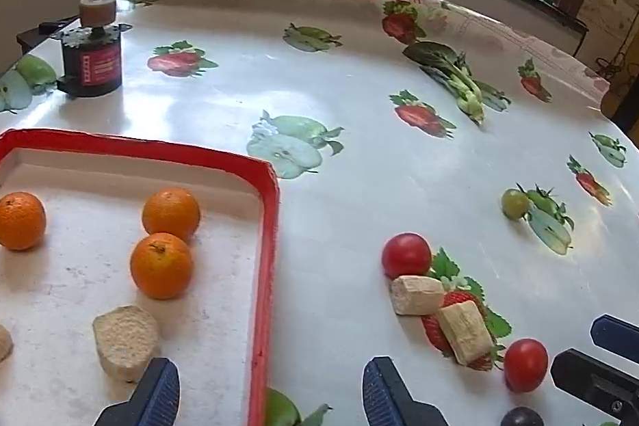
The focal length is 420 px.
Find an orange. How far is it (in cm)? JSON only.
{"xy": [159, 258], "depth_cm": 21.3}
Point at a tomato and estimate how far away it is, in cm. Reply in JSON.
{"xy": [524, 360], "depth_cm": 22.0}
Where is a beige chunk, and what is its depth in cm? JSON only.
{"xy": [125, 335], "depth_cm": 18.3}
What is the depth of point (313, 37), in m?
0.513
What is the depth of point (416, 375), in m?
0.229
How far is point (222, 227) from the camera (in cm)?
27.1
